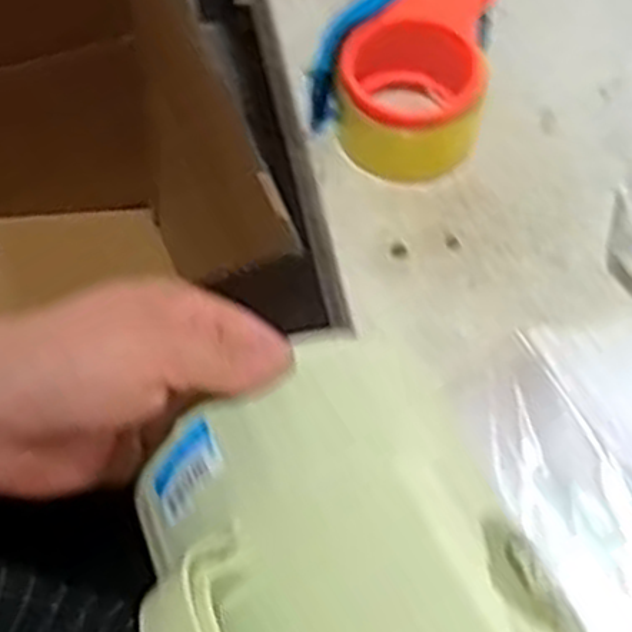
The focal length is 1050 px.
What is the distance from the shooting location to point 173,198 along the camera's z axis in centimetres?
121.9

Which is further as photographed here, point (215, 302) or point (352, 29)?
point (352, 29)

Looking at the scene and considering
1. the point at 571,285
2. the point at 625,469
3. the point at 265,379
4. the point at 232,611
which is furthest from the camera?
the point at 571,285

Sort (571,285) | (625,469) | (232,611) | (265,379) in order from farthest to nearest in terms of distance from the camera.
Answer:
1. (571,285)
2. (625,469)
3. (265,379)
4. (232,611)

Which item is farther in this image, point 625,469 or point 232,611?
point 625,469

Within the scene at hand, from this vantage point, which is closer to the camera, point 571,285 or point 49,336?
point 49,336

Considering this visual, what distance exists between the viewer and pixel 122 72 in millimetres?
1109

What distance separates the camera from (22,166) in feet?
3.789

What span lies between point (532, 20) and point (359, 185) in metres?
0.187

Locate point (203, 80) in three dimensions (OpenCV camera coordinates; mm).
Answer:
(-123, -259, 1139)

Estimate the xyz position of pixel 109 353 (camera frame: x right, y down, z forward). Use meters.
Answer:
(-0.070, 0.013, 0.352)

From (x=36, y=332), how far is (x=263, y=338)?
9.1cm

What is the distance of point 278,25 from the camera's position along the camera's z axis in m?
0.693

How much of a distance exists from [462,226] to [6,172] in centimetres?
69.3

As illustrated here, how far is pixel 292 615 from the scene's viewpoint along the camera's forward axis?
340mm

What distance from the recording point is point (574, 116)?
2.214 ft

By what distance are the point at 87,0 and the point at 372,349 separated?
0.745m

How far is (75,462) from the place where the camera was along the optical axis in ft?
1.254

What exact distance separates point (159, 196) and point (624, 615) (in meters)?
0.860

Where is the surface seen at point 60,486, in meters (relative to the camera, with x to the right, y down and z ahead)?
(-0.095, 0.063, 0.388)

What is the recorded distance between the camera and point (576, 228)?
0.628 metres

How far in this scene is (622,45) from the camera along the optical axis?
69.7cm

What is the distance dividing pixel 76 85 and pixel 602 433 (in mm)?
777
